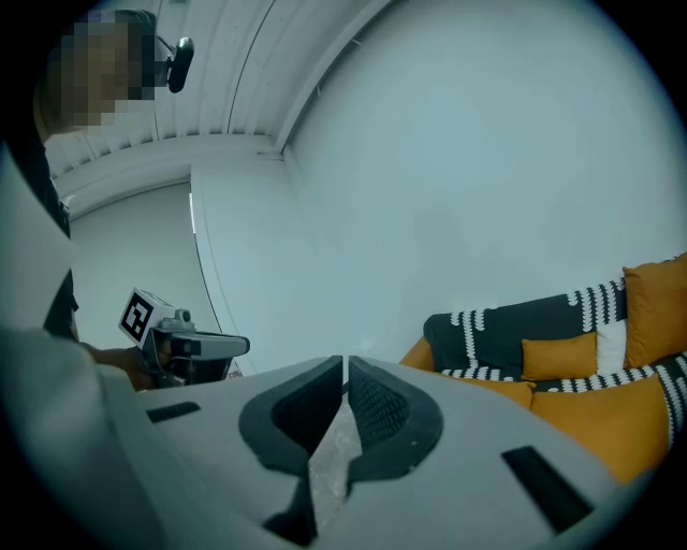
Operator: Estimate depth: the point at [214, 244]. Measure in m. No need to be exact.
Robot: 1.1 metres
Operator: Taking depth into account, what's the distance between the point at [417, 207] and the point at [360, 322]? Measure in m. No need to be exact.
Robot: 1.0 metres
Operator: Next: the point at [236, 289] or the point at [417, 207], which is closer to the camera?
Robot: The point at [417, 207]
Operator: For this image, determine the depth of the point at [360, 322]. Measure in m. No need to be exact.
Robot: 1.4 metres
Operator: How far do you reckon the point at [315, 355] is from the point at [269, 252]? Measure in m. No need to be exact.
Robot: 1.0 metres
